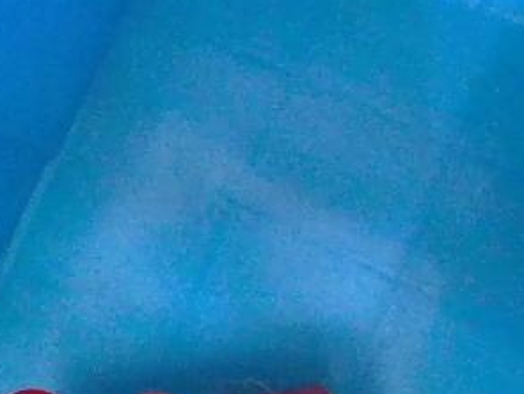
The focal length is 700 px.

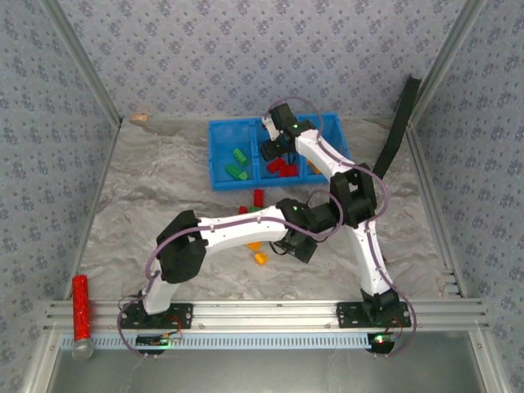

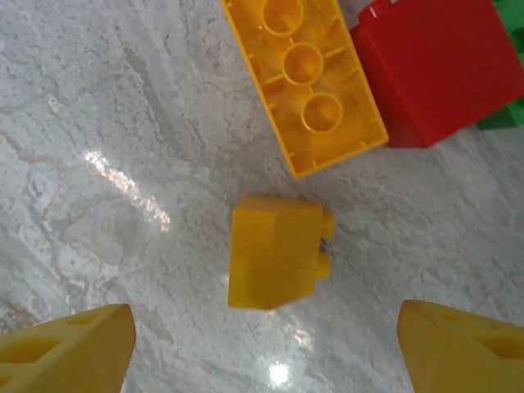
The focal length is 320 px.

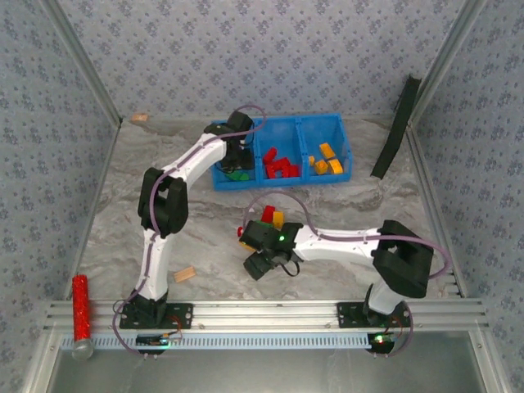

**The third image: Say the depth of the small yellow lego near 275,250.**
Somewhere near 9.6 centimetres.

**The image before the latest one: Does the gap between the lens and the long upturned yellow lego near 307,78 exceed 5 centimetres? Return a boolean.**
true

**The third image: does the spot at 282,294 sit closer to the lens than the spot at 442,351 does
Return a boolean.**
false

